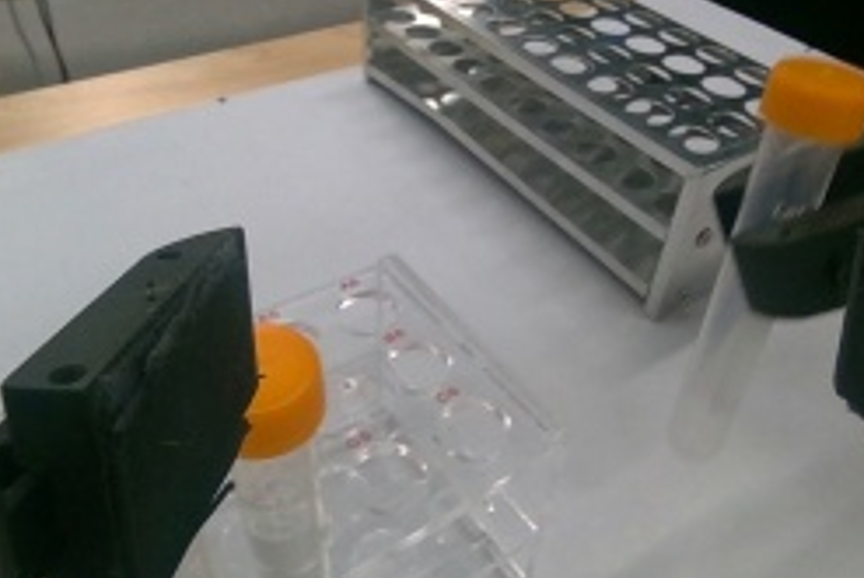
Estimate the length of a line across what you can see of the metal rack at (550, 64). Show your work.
True size ≈ 11.2 cm
Opposite edges: (498, 171), (638, 6)
Apparent size = √((638 − 498)² + (171 − 6)²) = 216 px
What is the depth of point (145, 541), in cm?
7.0
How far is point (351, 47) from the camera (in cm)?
53.0
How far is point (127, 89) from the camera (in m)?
0.469
